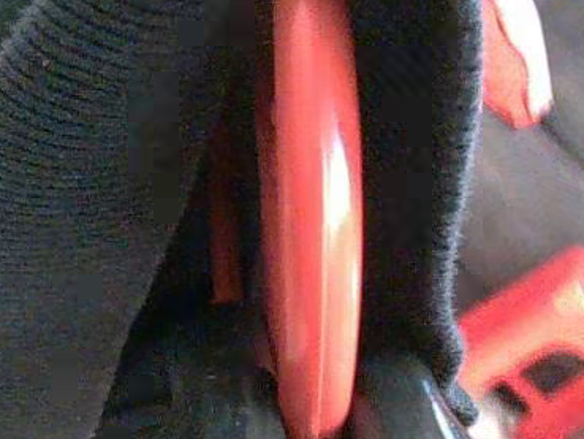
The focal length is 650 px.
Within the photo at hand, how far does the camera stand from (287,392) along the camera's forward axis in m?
0.067

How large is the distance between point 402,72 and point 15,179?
0.045 m

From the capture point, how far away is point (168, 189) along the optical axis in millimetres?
82

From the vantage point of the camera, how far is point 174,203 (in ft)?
0.277

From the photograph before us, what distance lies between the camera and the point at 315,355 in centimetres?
6.5

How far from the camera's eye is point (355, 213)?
0.206ft

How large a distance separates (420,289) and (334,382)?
18 mm

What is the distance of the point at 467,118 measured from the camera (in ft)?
0.225

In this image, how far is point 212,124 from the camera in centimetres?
8.0

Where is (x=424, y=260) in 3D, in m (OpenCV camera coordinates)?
(0.015, 0.005, 0.075)

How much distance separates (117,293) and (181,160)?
22mm

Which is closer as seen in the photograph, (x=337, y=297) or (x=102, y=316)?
(x=337, y=297)

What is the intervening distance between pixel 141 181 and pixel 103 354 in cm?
3.2

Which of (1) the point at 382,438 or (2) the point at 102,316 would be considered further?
(2) the point at 102,316

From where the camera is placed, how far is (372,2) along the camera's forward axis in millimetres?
64

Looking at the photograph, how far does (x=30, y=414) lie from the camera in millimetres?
99

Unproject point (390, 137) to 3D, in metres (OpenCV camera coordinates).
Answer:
(0.010, -0.009, 0.070)

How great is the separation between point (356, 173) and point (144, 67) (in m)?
0.026

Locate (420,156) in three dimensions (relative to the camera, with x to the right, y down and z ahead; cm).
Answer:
(1.3, -0.6, 7.0)

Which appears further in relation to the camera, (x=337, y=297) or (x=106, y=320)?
(x=106, y=320)

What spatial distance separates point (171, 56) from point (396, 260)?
0.035 meters
